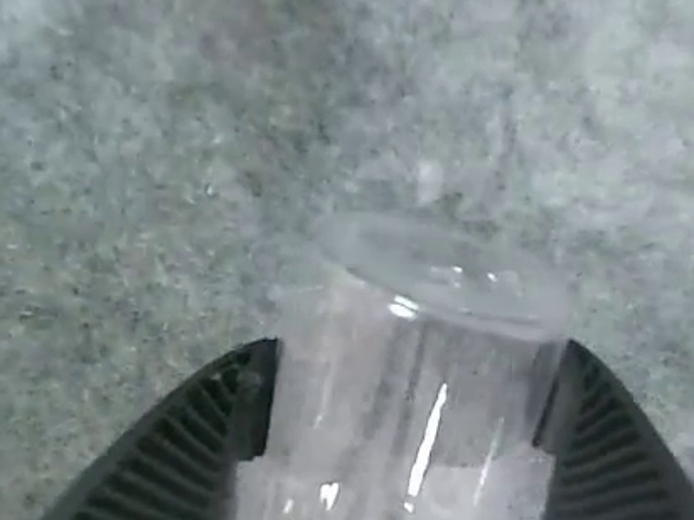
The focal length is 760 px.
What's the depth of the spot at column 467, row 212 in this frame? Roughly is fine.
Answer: 13 cm
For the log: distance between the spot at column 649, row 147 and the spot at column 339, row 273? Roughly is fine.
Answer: 6 cm
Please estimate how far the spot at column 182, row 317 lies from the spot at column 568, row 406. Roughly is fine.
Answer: 7 cm
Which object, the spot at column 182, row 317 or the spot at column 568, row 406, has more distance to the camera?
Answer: the spot at column 182, row 317
